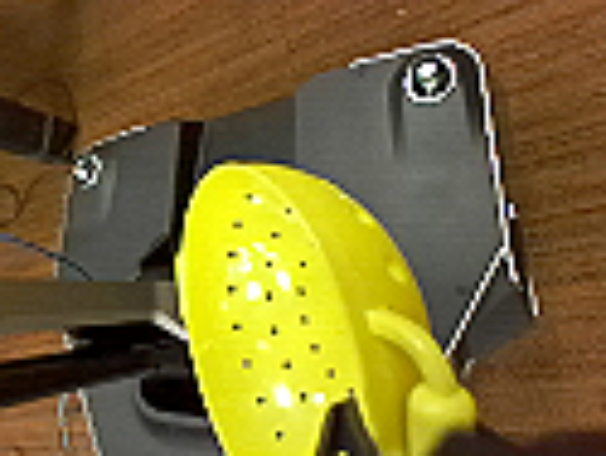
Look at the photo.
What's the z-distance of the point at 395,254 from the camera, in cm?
around 17.0 centimetres
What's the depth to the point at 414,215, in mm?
around 449 millimetres
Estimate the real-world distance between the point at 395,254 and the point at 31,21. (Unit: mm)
around 1376 millimetres
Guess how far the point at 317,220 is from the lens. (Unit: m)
around 0.156 metres
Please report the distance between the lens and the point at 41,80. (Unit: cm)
around 115.7 centimetres
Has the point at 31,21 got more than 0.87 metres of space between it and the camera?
yes
